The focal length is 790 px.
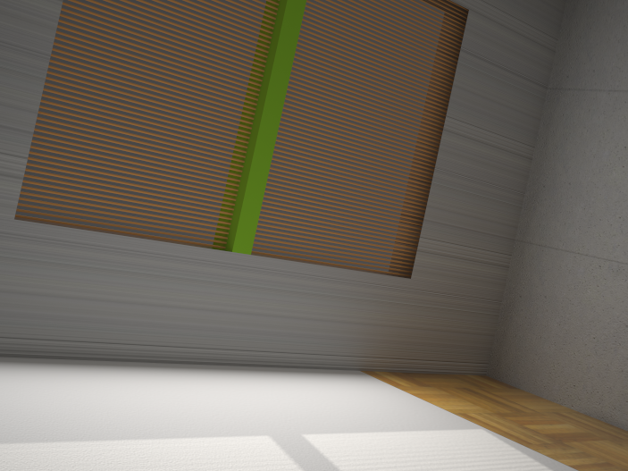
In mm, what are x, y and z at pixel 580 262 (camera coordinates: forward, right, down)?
(5786, 1939, 193)

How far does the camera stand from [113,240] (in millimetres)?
4093

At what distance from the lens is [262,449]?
334 cm

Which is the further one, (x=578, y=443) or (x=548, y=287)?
(x=548, y=287)

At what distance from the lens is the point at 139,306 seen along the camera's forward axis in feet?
14.0

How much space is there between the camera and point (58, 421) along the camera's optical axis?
314cm

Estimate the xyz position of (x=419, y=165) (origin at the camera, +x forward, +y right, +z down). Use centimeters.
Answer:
(553, 74, -49)

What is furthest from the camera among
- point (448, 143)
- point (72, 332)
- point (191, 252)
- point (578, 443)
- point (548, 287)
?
point (548, 287)

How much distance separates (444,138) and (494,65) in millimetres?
721

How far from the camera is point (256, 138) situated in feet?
14.9

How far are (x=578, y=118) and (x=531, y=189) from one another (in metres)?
0.65

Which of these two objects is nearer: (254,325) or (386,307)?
(254,325)

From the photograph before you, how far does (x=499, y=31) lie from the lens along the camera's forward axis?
572 cm

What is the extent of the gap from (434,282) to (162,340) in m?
2.18

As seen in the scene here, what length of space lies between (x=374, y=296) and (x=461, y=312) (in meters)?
0.94

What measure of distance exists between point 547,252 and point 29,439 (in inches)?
166

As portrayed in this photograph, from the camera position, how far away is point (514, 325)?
614 cm

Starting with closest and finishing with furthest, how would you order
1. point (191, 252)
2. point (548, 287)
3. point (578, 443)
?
point (191, 252)
point (578, 443)
point (548, 287)

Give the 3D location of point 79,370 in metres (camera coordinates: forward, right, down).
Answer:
(3.91, -1.15, 0.66)

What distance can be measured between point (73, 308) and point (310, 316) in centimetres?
157

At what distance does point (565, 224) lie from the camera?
592cm

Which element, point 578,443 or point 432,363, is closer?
point 578,443

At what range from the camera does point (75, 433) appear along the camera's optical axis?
3052 mm
